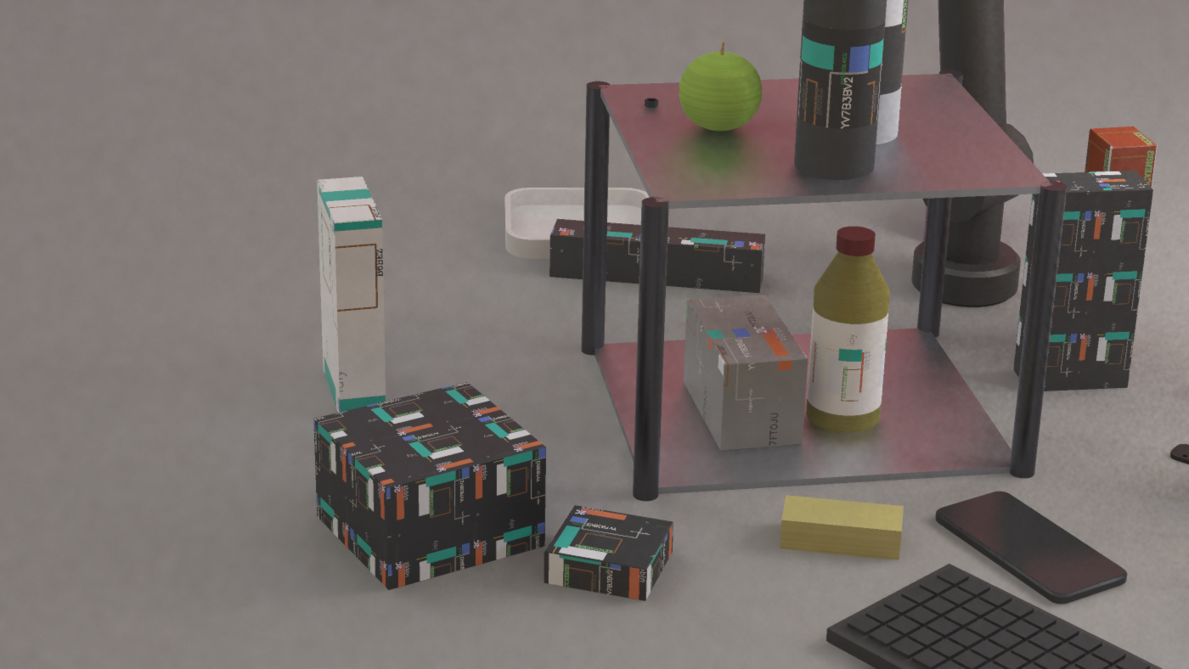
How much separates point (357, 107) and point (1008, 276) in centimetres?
80.2

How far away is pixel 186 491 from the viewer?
1.77 meters

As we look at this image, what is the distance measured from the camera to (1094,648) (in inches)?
61.64

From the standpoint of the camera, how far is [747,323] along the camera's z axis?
1869 mm

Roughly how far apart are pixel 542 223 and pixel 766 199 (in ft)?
1.95

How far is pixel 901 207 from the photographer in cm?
232.2

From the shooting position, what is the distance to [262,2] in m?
2.90

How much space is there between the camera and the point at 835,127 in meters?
1.71

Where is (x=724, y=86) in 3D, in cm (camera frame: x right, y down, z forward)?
(9.9, -18.9, 177.7)

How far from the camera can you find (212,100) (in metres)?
2.57

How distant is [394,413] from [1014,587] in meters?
0.46

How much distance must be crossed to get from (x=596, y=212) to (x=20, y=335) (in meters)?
0.51

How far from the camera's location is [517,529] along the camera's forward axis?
1.69 m

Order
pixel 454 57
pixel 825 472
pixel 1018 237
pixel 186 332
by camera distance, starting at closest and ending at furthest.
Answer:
pixel 825 472 < pixel 186 332 < pixel 1018 237 < pixel 454 57

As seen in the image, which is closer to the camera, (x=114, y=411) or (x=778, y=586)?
(x=778, y=586)

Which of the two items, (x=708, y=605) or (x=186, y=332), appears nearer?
(x=708, y=605)

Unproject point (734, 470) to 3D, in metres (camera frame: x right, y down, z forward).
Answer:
(0.108, 0.105, 1.804)
